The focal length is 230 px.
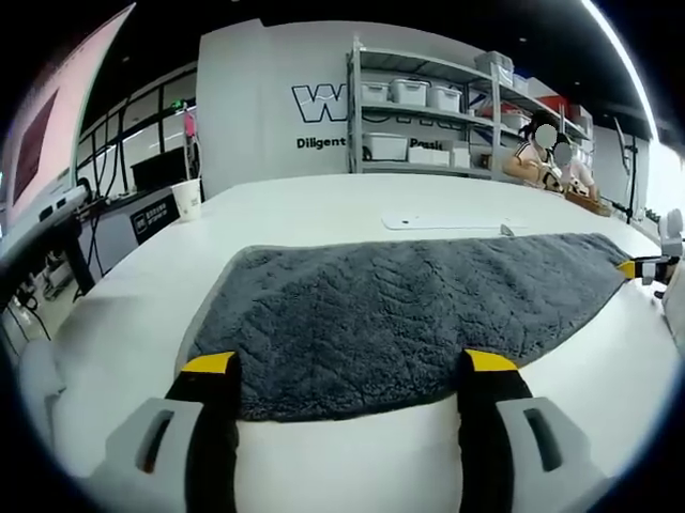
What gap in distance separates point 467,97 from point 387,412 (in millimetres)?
3267

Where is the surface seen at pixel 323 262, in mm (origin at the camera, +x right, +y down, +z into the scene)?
(-21, 6, 202)

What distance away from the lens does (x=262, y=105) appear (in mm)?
1925

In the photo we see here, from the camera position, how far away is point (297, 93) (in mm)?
1945

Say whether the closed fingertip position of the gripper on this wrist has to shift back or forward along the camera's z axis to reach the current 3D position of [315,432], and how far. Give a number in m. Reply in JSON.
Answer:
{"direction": "back", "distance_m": 0.041}

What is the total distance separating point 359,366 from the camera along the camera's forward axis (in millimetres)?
108

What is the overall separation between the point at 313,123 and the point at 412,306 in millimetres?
2518

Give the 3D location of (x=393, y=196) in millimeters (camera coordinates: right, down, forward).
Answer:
(104, -135, 490)

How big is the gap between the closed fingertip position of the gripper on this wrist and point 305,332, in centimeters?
2.3

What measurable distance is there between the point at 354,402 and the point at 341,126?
2579 mm

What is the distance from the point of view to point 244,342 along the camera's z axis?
4.63 inches

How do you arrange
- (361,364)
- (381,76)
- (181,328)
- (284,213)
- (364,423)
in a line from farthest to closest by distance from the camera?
(381,76)
(284,213)
(181,328)
(361,364)
(364,423)

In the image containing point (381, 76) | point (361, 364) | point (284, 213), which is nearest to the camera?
point (361, 364)

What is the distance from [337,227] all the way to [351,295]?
0.580ft

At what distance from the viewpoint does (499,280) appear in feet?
0.561

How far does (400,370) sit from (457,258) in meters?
0.140

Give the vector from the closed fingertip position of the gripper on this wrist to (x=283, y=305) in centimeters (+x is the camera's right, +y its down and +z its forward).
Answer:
(-4.1, -1.7, 2.5)

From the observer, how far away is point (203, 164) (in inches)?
79.96

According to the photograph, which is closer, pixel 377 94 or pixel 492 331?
pixel 492 331

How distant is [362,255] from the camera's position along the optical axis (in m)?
0.213

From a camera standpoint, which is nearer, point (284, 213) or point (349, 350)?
point (349, 350)

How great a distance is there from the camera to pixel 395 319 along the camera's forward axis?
0.140 metres

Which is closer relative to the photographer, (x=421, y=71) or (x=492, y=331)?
(x=492, y=331)

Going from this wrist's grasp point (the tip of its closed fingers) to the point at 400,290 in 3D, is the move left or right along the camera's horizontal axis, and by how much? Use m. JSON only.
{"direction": "right", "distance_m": 0.043}

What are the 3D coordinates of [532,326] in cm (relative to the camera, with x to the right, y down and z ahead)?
(13.4, 5.1, 11.6)

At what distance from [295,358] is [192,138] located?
2536 mm

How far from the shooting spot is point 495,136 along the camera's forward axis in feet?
5.745
